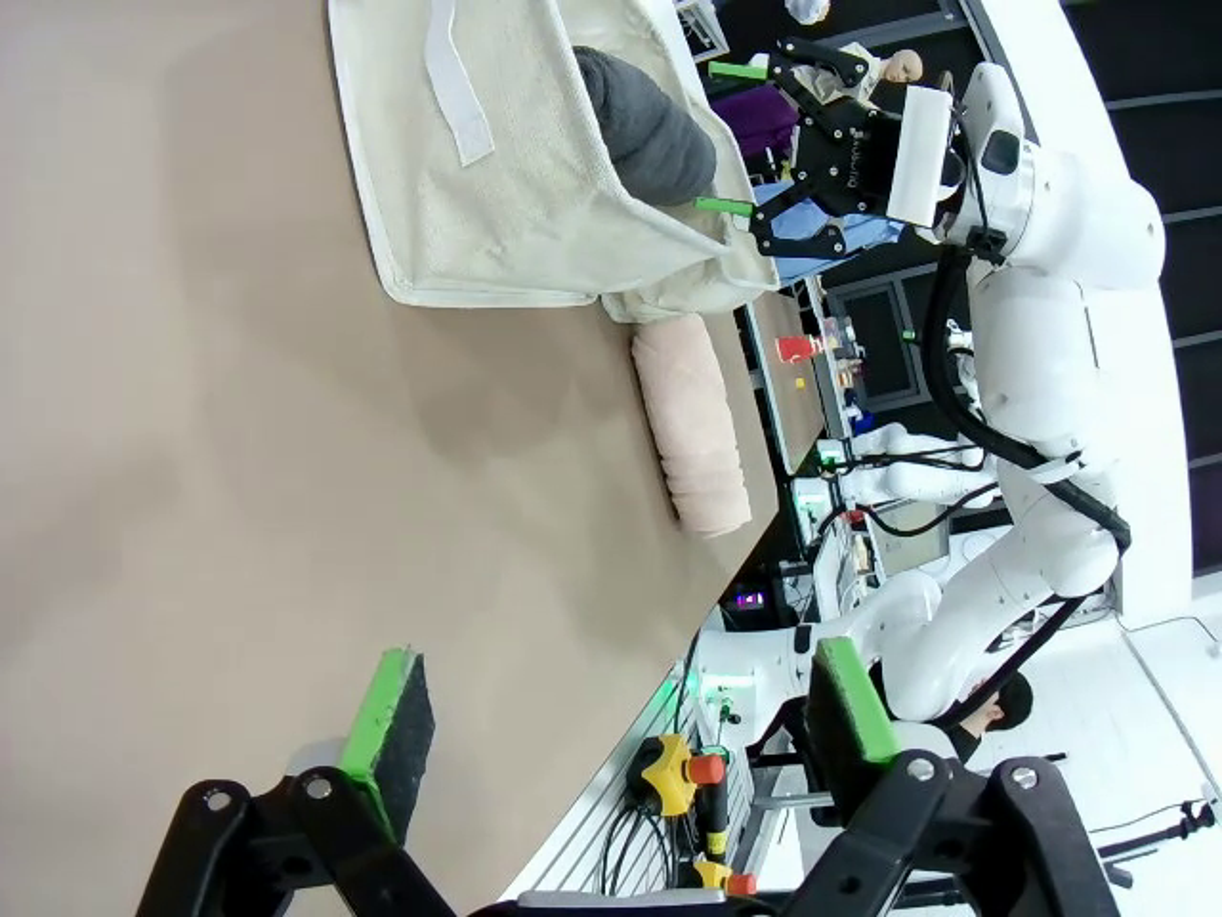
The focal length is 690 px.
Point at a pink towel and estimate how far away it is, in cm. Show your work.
Position in the image: (692, 432)
Endpoints: (666, 320), (718, 536)
Size in the image = √((718 - 666)² + (536 - 320)²) = 222 px
Real size ≈ 20.9 cm
Distance from the camera = focal length × real size / size in the image = 690 × 20.9 / 222 = 65.0 cm
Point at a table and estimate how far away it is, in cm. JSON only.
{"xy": [189, 476], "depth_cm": 22.4}
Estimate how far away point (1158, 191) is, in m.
2.939
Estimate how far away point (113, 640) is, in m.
0.182
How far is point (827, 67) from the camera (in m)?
0.398
